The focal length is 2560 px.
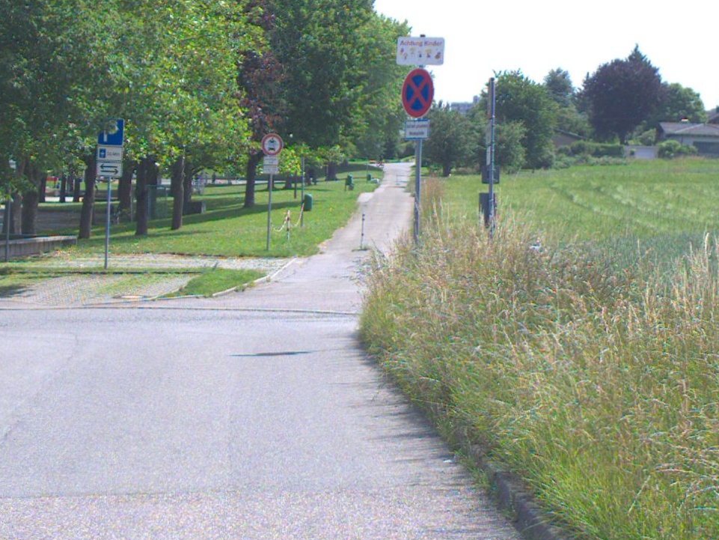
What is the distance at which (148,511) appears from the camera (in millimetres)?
14254

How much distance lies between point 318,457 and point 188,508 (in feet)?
10.1

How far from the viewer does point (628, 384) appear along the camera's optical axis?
12.0m

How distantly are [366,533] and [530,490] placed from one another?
119 cm

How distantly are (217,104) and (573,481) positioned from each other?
6110 centimetres

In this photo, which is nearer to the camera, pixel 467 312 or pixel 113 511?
pixel 113 511

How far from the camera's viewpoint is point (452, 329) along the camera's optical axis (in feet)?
67.6

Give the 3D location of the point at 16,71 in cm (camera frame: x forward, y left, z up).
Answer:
(5216, 700, 402)

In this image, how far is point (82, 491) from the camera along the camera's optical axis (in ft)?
50.4

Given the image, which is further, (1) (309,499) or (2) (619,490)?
(1) (309,499)

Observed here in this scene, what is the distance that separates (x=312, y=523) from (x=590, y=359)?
1.72 metres

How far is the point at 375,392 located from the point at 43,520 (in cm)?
948

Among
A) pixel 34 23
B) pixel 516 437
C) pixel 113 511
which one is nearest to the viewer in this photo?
pixel 113 511

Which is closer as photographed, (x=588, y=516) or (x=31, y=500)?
(x=588, y=516)

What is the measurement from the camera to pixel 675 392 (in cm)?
1055

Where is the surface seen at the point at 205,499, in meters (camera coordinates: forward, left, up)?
(14.84, 0.89, -1.32)

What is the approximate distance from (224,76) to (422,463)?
197 ft

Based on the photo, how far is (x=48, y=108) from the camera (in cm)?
5336

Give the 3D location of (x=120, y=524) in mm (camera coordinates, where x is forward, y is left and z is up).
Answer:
(13550, 1267, -1341)

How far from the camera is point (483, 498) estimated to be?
576 inches

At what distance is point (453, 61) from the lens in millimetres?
30173

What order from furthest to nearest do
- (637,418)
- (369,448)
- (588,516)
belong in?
(369,448), (588,516), (637,418)

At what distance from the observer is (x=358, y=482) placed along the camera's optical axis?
1561 cm
